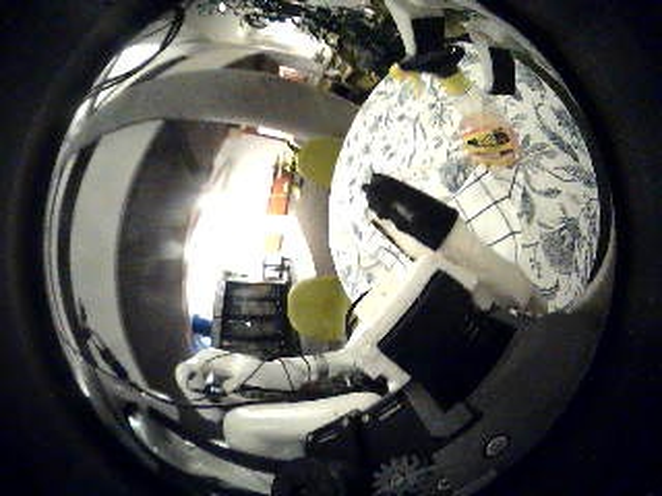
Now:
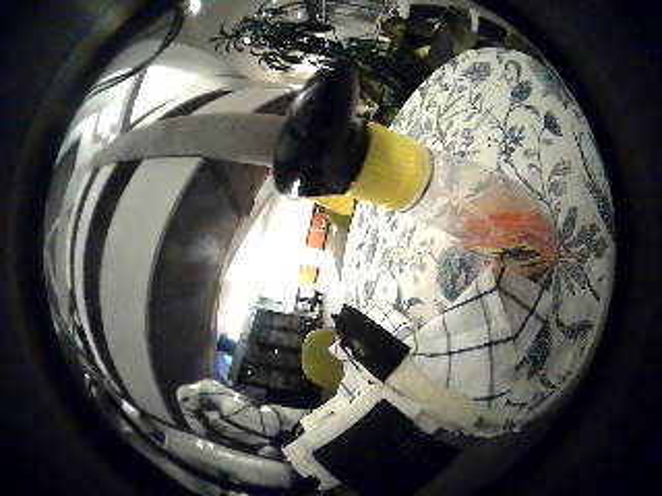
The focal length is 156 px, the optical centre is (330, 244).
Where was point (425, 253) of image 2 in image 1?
[426, 167]
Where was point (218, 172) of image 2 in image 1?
[177, 138]
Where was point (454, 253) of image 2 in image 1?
[451, 162]
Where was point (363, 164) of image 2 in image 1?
[455, 71]
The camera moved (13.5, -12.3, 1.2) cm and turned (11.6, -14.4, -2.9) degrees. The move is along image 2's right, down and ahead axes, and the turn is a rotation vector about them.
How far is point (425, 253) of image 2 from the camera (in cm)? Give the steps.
Same point in image 1: (426, 167)
Lens distortion: too large to triangulate
Depth by eye ~ 25.6 cm
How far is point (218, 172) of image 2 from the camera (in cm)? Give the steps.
Same point in image 1: (177, 138)
Lens distortion: too large to triangulate
Depth by eye ~ 175.5 cm
